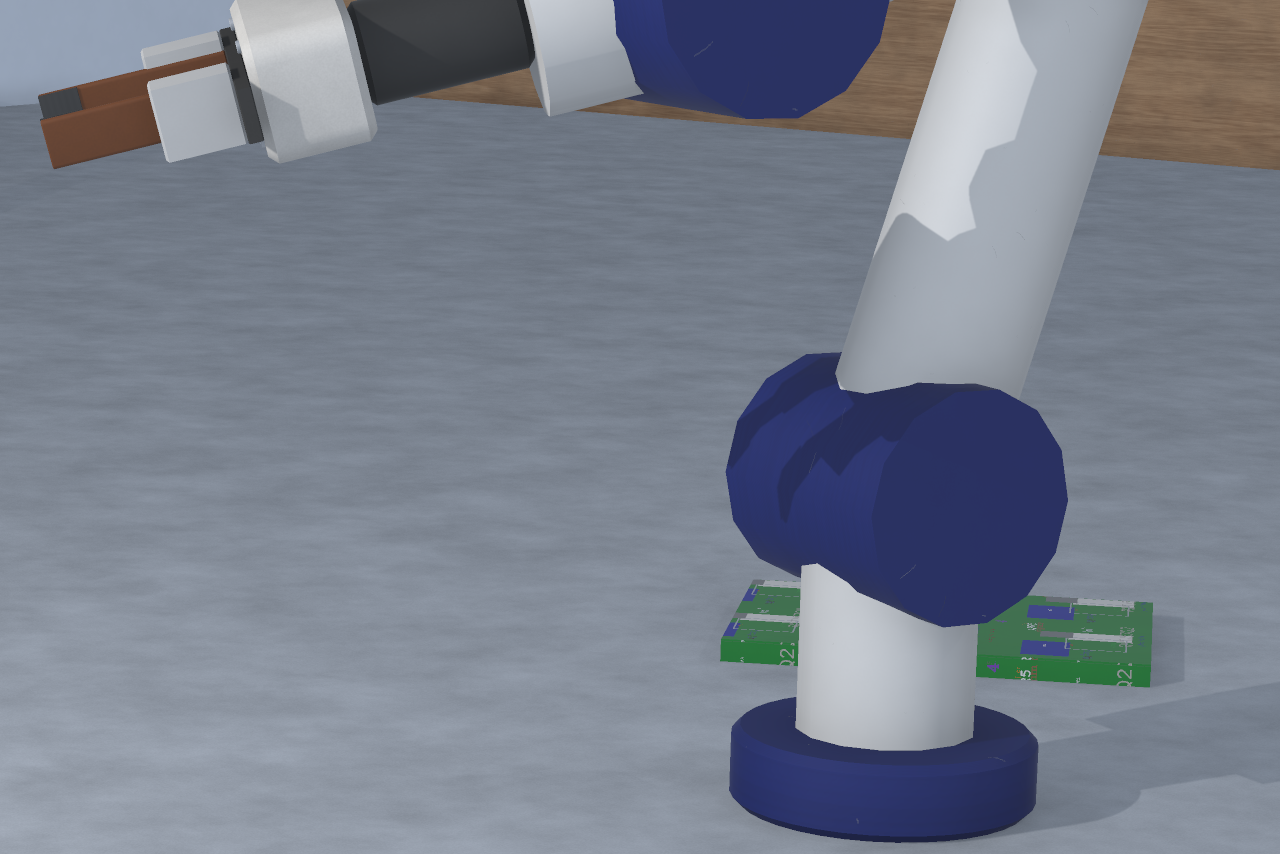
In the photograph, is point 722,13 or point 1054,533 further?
point 1054,533

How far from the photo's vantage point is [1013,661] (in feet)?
6.35

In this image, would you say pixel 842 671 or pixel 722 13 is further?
pixel 842 671

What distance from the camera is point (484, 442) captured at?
8.478 feet

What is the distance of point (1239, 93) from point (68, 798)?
3238 mm

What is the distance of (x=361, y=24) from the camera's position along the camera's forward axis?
1420 millimetres

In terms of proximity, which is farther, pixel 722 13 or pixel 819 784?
pixel 819 784

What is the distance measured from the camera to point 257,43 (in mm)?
1394

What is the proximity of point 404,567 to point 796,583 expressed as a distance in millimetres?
237

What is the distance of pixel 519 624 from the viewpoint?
203.0 cm

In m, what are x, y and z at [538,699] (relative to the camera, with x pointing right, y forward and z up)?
(-0.051, 1.865, -0.137)

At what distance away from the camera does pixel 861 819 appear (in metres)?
1.62

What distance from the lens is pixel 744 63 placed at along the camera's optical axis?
1.40 m

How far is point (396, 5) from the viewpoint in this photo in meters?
1.42

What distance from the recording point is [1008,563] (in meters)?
1.64

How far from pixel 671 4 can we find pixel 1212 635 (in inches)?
31.04

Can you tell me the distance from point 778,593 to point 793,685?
0.544 ft

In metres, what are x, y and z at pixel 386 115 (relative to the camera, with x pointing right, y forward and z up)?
(-0.346, 5.057, 0.425)

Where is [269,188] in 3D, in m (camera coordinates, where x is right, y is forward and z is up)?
(-0.412, 4.126, 0.265)

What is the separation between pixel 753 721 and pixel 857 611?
0.09 m

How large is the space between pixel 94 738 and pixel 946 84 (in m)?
0.51
